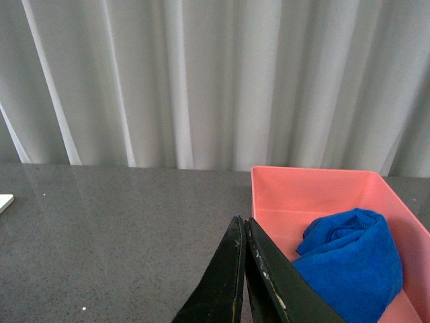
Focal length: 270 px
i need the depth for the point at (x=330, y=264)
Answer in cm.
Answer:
Approx. 34.9 cm
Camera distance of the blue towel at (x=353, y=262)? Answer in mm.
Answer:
Approx. 347 mm
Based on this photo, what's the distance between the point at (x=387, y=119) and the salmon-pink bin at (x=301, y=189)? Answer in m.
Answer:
Approx. 0.271 m
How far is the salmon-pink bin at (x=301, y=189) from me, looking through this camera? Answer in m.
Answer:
Approx. 0.549 m
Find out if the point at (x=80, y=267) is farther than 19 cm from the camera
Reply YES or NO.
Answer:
YES
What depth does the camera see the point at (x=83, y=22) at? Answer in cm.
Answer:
Approx. 60.2 cm
